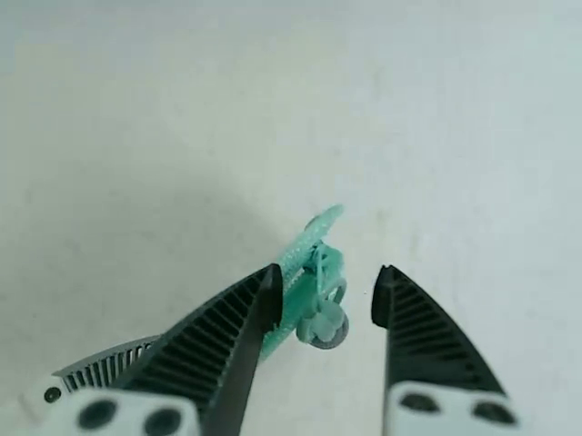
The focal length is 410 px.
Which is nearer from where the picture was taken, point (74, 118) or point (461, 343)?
point (461, 343)

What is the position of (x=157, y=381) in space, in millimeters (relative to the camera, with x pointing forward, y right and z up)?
(86, -30, -34)

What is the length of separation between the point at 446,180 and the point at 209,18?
0.253 metres

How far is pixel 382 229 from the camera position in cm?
33.1

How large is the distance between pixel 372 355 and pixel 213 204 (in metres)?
0.173

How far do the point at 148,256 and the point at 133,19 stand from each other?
216 mm

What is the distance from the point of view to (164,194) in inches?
13.25

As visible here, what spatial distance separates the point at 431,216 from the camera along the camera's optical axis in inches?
13.13

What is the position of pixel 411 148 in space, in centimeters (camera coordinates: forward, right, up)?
(34.5, 9.5, 5.9)

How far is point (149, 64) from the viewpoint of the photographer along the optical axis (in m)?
0.361

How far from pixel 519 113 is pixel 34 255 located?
0.418 m

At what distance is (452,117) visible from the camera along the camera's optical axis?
0.351 m

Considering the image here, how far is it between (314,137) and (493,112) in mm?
155

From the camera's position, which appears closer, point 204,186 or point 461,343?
point 461,343

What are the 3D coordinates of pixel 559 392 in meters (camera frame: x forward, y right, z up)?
(0.306, 0.195, -0.131)

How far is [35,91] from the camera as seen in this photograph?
356mm

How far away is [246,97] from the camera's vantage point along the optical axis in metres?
0.355

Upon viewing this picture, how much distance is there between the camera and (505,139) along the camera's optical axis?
348 mm

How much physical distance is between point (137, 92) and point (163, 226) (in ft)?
0.401

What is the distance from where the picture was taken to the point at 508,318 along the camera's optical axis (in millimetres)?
320

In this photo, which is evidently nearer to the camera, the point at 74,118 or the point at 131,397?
the point at 131,397
